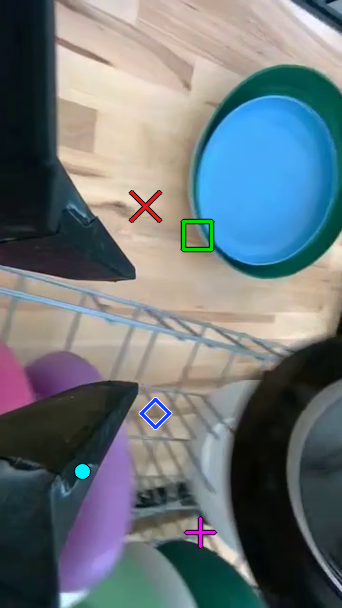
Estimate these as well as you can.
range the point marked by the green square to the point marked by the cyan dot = 377 millimeters.
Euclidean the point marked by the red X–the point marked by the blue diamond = 304 millimeters.
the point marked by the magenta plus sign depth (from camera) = 575 millimeters.
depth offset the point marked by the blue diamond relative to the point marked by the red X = 97 millimeters.
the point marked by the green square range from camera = 416 millimeters.
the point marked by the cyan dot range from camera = 65 millimeters.
